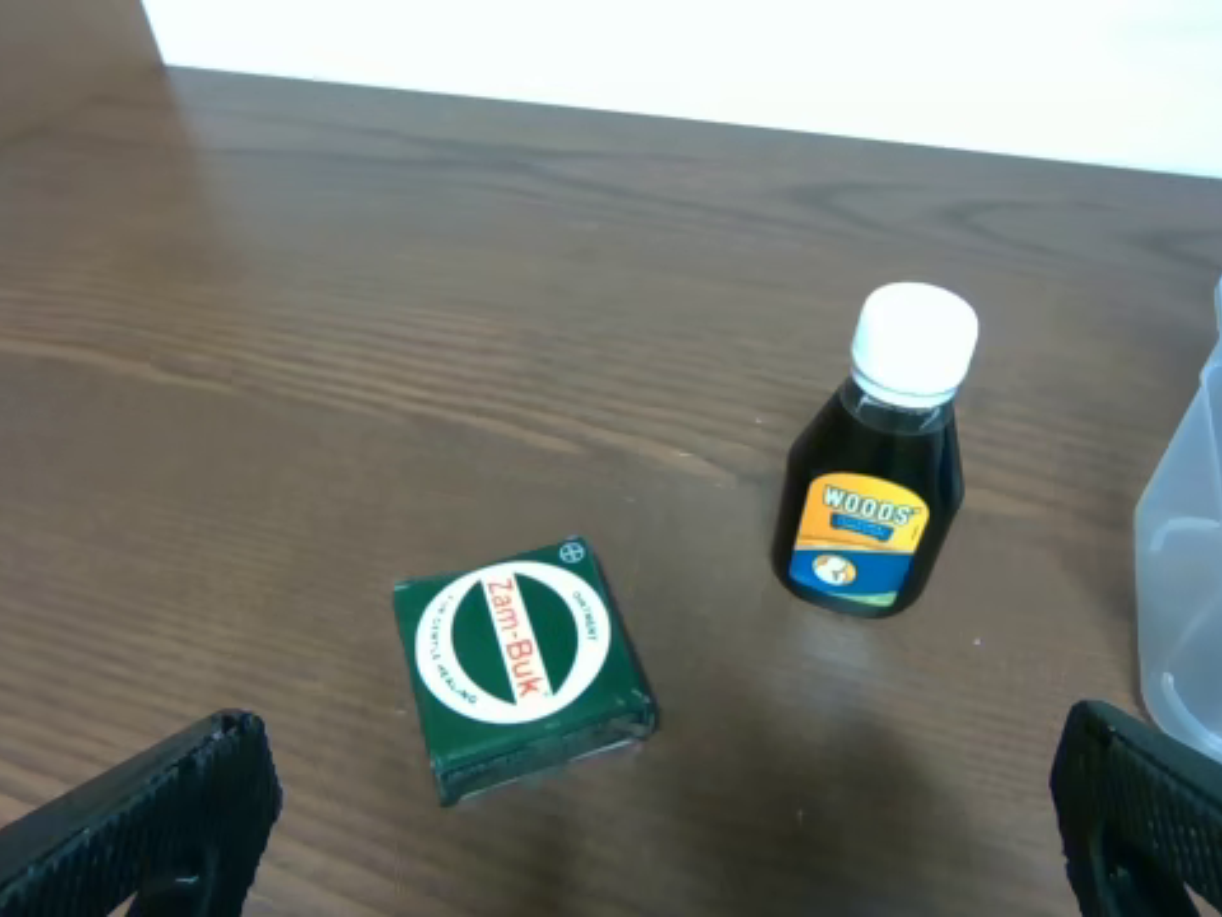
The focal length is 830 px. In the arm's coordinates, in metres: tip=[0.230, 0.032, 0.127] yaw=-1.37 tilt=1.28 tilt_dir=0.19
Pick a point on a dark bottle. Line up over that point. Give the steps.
Dark bottle: pixel (874, 462)
Spot straight below the gripper: below the picture
Gap right in the picture ≈ 0.069 m
Gap up in the picture ≈ 0.127 m
Picture right, in the arm's axes = (cos(yaw), sin(yaw)) = (cos(-1.37), sin(-1.37)) = (0.199, -0.980)
Picture up, in the arm's axes = (-sin(yaw), cos(yaw)) = (0.980, 0.199)
Move = gap right × picture right + gap up × picture up = 0.069 × (0.199, -0.980) + 0.127 × (0.980, 0.199) = (0.138, -0.042) m
Goal = tip + move = (0.230, 0.032) + (0.138, -0.042) = (0.368, -0.010) m
Distance to move = √(0.138² + (-0.042)²) = 0.144 m
Lined up before moving (within 0.02 m)? 0.144 ≥ 0.02, so no
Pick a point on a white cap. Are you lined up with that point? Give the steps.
White cap: pixel (920, 322)
Spot straight below the gripper: below the picture
Gap right in the picture ≈ 0.072 m
Gap up in the picture ≈ 0.135 m
Picture right, in the arm's axes = (cos(yaw), sin(yaw)) = (cos(-1.37), sin(-1.37)) = (0.199, -0.980)
Picture up, in the arm's axes = (-sin(yaw), cos(yaw)) = (0.980, 0.199)
Move = gap right × picture right + gap up × picture up = 0.072 × (0.199, -0.980) + 0.135 × (0.980, 0.199) = (0.147, -0.044) m
Goal = tip + move = (0.230, 0.032) + (0.147, -0.044) = (0.377, -0.012) m
Distance to move = √(0.147² + (-0.044)²) = 0.153 m
Lined up (within 0.02 m)? 0.153 ≥ 0.02, so no
